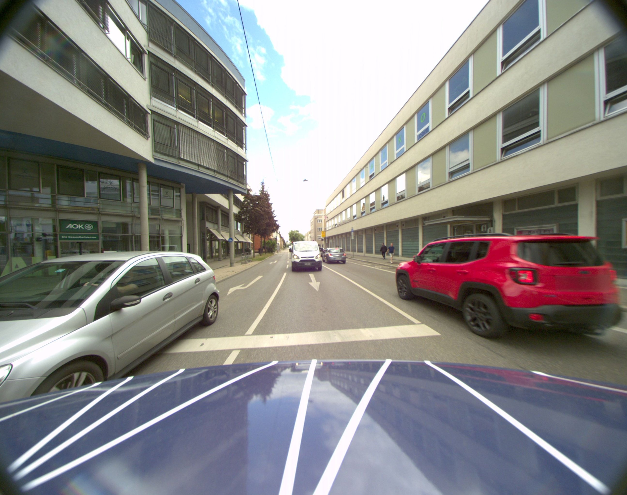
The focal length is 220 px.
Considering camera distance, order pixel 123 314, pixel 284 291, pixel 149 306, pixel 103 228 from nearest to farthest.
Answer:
pixel 123 314 < pixel 149 306 < pixel 284 291 < pixel 103 228

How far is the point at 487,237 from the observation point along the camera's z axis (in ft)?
47.8

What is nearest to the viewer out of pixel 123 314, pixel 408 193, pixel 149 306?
pixel 123 314

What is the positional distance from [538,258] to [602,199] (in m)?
8.68

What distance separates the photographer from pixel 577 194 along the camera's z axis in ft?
27.0

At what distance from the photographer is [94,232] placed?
13.5 meters

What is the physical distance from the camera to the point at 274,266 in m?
19.7

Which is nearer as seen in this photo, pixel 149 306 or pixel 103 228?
pixel 149 306

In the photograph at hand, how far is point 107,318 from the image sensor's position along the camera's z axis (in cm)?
239

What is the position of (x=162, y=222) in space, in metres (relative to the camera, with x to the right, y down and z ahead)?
(-11.20, -1.98, 16.23)

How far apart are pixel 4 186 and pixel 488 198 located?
24165 millimetres

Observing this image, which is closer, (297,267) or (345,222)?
(297,267)

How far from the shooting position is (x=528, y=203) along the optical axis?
391 inches

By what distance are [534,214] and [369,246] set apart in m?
20.2

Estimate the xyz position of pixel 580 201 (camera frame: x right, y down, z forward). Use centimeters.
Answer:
(974, -177, 806)

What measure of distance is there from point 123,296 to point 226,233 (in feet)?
101

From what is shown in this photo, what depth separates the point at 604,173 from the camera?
6.81 m

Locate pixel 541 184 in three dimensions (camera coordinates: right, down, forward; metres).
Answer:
(8.78, -2.53, 8.51)

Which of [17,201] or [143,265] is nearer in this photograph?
[143,265]

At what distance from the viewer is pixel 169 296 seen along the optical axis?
3.44 m

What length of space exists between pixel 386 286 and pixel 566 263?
631cm

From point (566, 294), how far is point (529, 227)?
10162 millimetres

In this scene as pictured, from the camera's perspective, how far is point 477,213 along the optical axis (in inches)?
574
